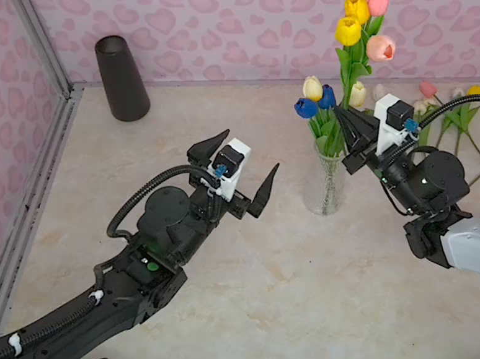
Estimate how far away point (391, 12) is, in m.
1.096
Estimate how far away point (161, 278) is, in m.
0.598
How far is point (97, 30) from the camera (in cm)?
112.3
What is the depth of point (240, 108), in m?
1.174
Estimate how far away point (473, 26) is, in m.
1.135
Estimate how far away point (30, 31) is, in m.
1.083
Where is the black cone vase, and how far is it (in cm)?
(129, 101), 111.9 cm
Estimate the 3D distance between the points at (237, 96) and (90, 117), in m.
0.370
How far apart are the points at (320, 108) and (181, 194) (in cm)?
33.9
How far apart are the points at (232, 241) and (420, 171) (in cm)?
45.3
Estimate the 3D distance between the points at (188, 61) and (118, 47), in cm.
21.3
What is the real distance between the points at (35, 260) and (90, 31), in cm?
53.8
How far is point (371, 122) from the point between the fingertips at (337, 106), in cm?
6.8
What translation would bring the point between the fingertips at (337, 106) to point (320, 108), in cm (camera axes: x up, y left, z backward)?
-0.1, 1.9, -6.6
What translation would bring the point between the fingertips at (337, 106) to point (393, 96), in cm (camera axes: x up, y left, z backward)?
1.1, -6.5, 9.7
